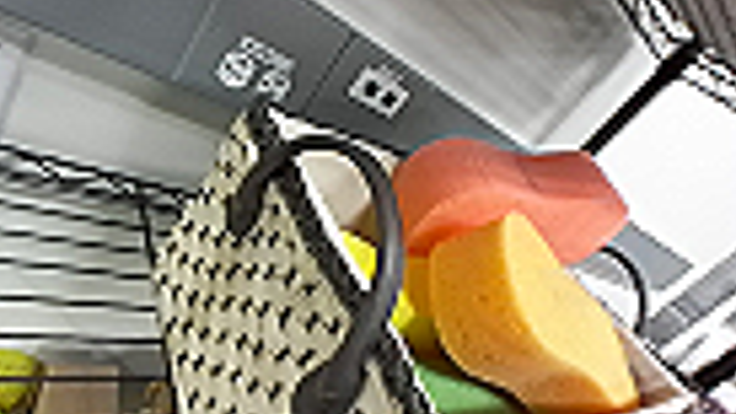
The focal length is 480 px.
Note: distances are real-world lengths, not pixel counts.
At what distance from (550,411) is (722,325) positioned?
2.44m

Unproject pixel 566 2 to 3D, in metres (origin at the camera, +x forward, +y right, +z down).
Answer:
(0.616, 0.247, -0.253)

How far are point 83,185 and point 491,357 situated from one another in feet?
1.40

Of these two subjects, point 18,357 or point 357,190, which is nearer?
point 357,190

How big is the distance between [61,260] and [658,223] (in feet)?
3.90

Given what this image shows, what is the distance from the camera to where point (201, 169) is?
1.809ft

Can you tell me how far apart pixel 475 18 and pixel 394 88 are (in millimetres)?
143

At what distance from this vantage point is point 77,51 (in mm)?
420

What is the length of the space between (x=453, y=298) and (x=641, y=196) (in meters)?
0.84

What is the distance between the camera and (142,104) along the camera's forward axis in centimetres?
47.1

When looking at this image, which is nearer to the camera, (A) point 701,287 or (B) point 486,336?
(B) point 486,336

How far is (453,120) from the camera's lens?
603 millimetres

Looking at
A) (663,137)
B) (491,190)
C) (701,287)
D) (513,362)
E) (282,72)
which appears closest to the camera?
(513,362)

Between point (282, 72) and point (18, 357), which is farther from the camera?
point (18, 357)

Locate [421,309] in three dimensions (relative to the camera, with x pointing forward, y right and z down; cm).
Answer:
(36.9, 4.1, 7.9)

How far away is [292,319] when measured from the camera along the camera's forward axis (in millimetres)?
251

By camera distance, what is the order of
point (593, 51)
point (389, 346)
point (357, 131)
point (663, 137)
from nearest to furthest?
point (389, 346) < point (357, 131) < point (593, 51) < point (663, 137)

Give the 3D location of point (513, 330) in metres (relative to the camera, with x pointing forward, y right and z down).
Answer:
(0.306, 0.093, 0.079)

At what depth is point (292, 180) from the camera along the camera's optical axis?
0.28 meters

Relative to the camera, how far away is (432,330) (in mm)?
366

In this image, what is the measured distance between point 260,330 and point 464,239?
0.552 ft

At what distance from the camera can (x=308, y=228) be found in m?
0.26

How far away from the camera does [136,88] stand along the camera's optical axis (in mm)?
459
